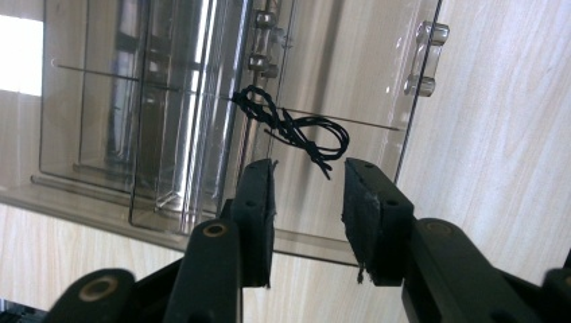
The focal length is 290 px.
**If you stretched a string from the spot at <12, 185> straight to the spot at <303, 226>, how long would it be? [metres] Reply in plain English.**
In the real scene, the spot at <12, 185> and the spot at <303, 226> are separated by 0.283 m, point to point.

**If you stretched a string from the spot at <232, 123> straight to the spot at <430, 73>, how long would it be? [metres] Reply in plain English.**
In the real scene, the spot at <232, 123> and the spot at <430, 73> are separated by 0.158 m, point to point.

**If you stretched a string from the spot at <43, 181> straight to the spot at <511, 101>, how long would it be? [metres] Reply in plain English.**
In the real scene, the spot at <43, 181> and the spot at <511, 101> are separated by 0.407 m, point to point.

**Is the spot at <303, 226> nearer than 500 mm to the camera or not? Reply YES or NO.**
YES

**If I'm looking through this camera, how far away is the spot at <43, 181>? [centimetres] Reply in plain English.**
The spot at <43, 181> appears at a camera distance of 27.6 cm.

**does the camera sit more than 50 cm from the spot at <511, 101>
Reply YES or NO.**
NO

